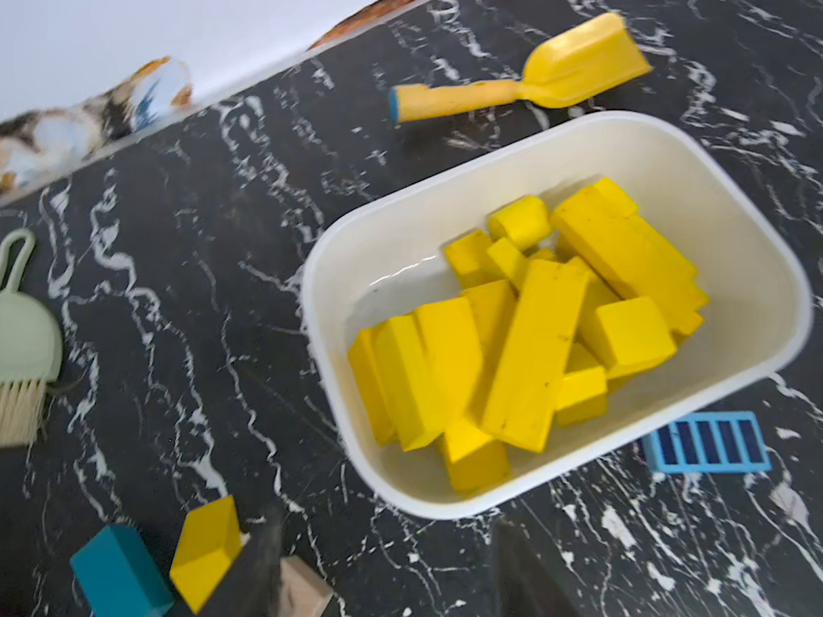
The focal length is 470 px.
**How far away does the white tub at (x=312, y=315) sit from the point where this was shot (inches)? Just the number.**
9.8

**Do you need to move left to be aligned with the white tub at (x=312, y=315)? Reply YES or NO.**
YES

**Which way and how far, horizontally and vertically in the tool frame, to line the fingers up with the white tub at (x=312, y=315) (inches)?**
left: 1.6; down: 1.4

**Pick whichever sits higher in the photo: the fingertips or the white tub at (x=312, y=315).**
the white tub at (x=312, y=315)

